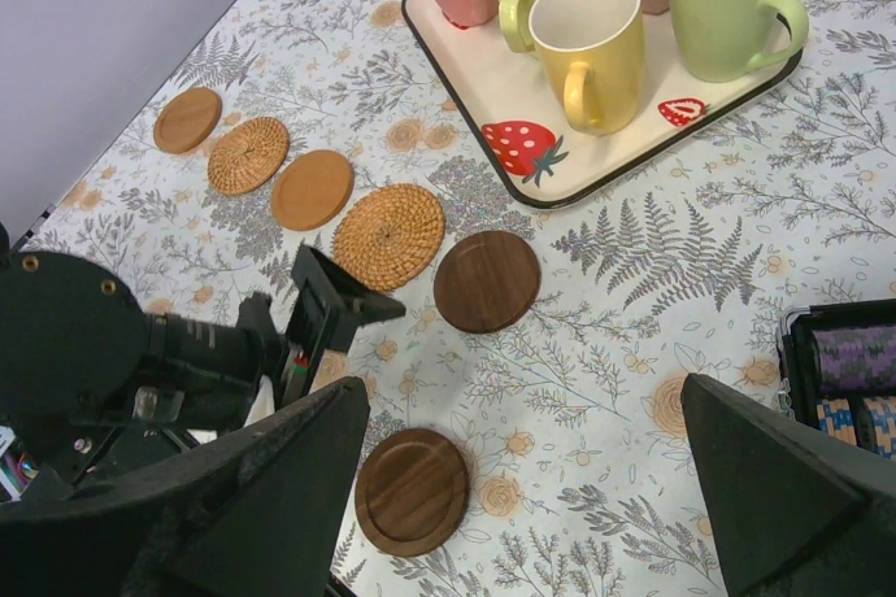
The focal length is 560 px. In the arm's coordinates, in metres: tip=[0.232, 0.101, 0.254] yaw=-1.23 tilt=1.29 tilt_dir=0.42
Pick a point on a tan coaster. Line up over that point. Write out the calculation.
Tan coaster: at (390, 232)
Where the gripper would land: (634, 488)
Gap right in the image ≈ -0.196 m
Gap up in the image ≈ 0.225 m
Image right, in the arm's axes = (cos(yaw), sin(yaw)) = (cos(-1.23), sin(-1.23)) = (0.334, -0.942)
Image up, in the arm's axes = (-sin(yaw), cos(yaw)) = (0.942, 0.334)
Move = gap right * image right + gap up * image up = -0.196 * (0.334, -0.942) + 0.225 * (0.942, 0.334) = (0.146, 0.260) m
Goal = tip + move = (0.232, 0.101) + (0.146, 0.260) = (0.378, 0.361) m
Length of the move = sqrt(0.146^2 + 0.260^2) = 0.298 m
Lined up before moving (within 0.02 m)? 0.298 >= 0.02, so no
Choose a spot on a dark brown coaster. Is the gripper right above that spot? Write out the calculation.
Dark brown coaster: at (413, 476)
Where the gripper would land: (634, 488)
Gap right in the image ≈ -0.159 m
Gap up in the image ≈ 0.014 m
Image right, in the arm's axes = (cos(yaw), sin(yaw)) = (cos(-1.23), sin(-1.23)) = (0.334, -0.942)
Image up, in the arm's axes = (-sin(yaw), cos(yaw)) = (0.942, 0.334)
Move = gap right * image right + gap up * image up = -0.159 * (0.334, -0.942) + 0.014 * (0.942, 0.334) = (-0.040, 0.154) m
Goal = tip + move = (0.232, 0.101) + (-0.040, 0.154) = (0.192, 0.255) m
Length of the move = sqrt((-0.040)^2 + 0.154^2) = 0.159 m
Lined up (within 0.02 m)? 0.159 >= 0.02, so no
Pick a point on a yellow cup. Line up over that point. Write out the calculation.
Yellow cup: at (573, 26)
Where the gripper would land: (634, 488)
Gap right in the image ≈ -0.008 m
Gap up in the image ≈ 0.324 m
Image right, in the arm's axes = (cos(yaw), sin(yaw)) = (cos(-1.23), sin(-1.23)) = (0.334, -0.942)
Image up, in the arm's axes = (-sin(yaw), cos(yaw)) = (0.942, 0.334)
Move = gap right * image right + gap up * image up = -0.008 * (0.334, -0.942) + 0.324 * (0.942, 0.334) = (0.303, 0.116) m
Goal = tip + move = (0.232, 0.101) + (0.303, 0.116) = (0.535, 0.217) m
Length of the move = sqrt(0.303^2 + 0.116^2) = 0.324 m
Lined up before moving (within 0.02 m)? 0.324 >= 0.02, so no
